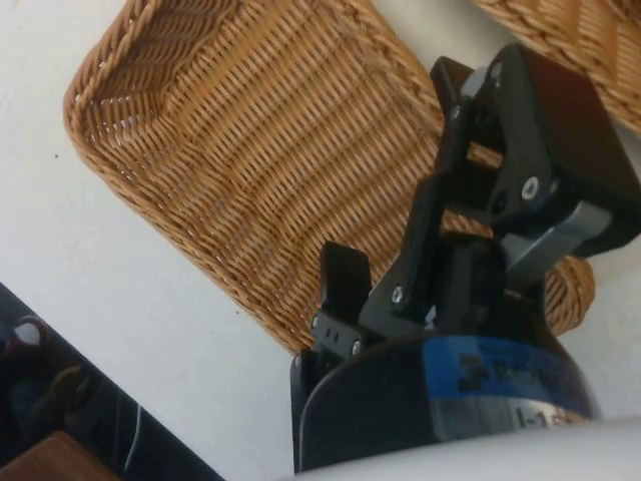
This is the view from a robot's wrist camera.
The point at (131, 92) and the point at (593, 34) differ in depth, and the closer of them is the point at (593, 34).
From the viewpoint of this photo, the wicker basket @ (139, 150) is 399 millimeters away.
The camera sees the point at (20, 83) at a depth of 446 millimeters.
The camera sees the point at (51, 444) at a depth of 747 millimeters.
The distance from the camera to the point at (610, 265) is 393 millimeters.
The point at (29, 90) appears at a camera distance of 447 millimeters.
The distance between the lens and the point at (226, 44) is 376 millimeters.
